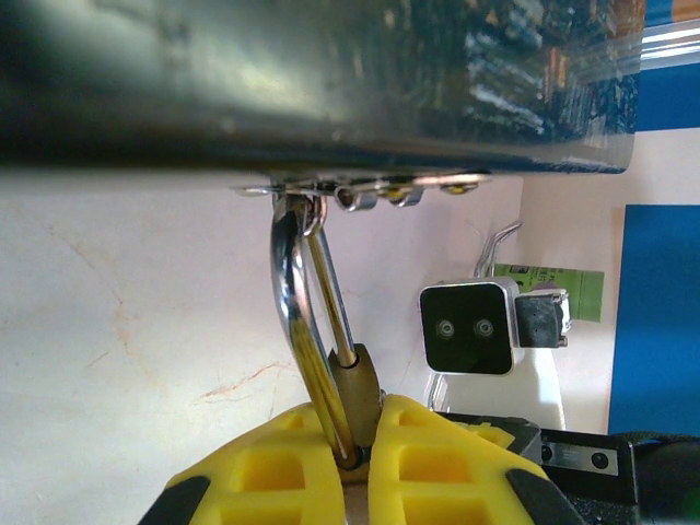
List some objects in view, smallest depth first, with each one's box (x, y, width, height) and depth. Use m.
black square camera: [420, 278, 98, 97]; 0.194 m
green cylinder: [495, 264, 109, 59]; 0.402 m

